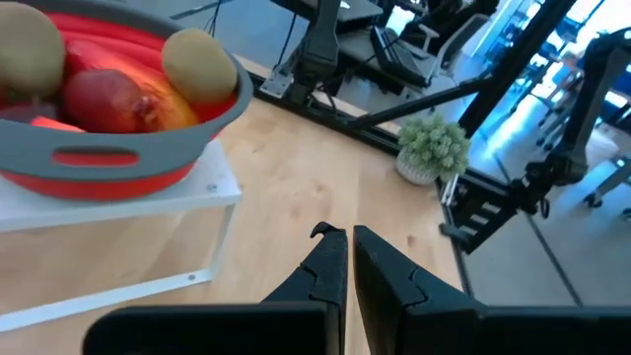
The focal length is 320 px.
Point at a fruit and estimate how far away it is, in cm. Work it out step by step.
Position in the image: (198, 65)
Edges: (175, 32), (220, 102)
Apparent size = √((220 - 175)² + (102 - 32)²) = 83 px
Real size ≈ 6.6 cm
Depth = focal length · real size / apparent size = 320 · 6.6 / 83 = 25.4 cm
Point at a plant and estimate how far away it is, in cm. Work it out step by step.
Position in the image: (435, 143)
Edges: (402, 128), (467, 161)
Apparent size = √((467 - 402)² + (161 - 128)²) = 73 px
Real size ≈ 13.8 cm
Depth = focal length · real size / apparent size = 320 · 13.8 / 73 = 60.5 cm
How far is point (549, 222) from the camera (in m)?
2.738
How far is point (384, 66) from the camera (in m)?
1.003
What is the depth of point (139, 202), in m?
0.224
